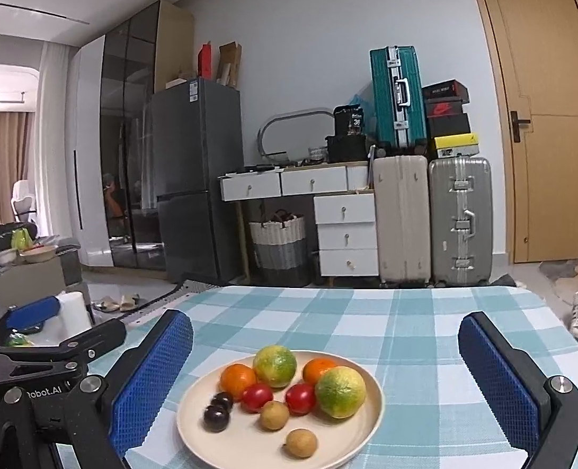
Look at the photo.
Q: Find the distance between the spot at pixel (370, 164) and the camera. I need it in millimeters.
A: 2098
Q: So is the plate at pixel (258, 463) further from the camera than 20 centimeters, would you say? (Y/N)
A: Y
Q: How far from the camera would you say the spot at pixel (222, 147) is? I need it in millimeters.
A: 2909
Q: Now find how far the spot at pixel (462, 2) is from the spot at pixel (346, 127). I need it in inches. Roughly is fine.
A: 75
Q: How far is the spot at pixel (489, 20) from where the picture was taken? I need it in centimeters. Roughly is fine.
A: 214
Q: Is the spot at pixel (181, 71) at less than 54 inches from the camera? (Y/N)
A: N
